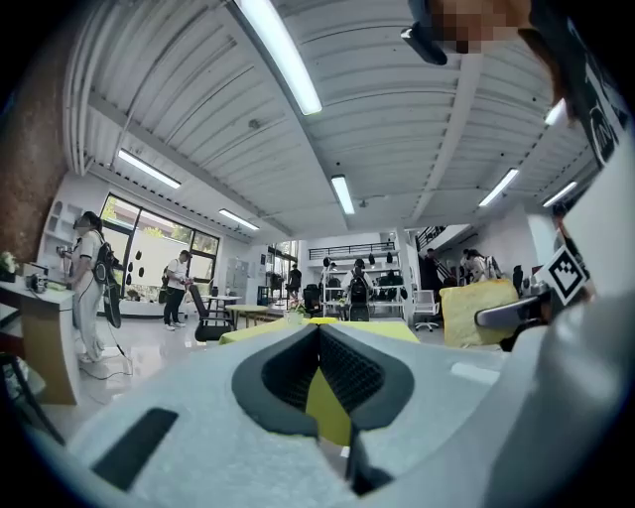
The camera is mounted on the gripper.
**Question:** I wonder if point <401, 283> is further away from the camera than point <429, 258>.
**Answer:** no

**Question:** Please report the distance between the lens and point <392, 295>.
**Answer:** about 3.28 m

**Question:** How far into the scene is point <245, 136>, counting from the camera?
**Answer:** about 1.62 m

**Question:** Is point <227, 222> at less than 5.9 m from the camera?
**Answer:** yes

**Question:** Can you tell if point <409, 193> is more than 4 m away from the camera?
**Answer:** no

